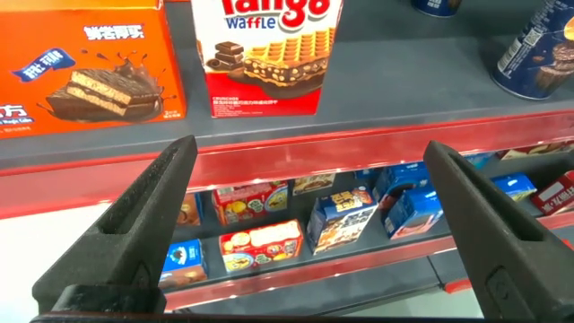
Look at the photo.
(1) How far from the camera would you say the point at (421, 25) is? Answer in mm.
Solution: Approx. 411 millimeters
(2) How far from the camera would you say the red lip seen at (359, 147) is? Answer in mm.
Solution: Approx. 277 millimeters
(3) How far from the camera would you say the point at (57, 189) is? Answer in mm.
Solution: Approx. 228 millimeters
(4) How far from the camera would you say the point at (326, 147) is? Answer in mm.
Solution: Approx. 267 millimeters
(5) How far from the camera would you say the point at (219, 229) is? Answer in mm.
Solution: Approx. 593 millimeters
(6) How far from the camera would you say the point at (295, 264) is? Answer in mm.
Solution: Approx. 564 millimeters
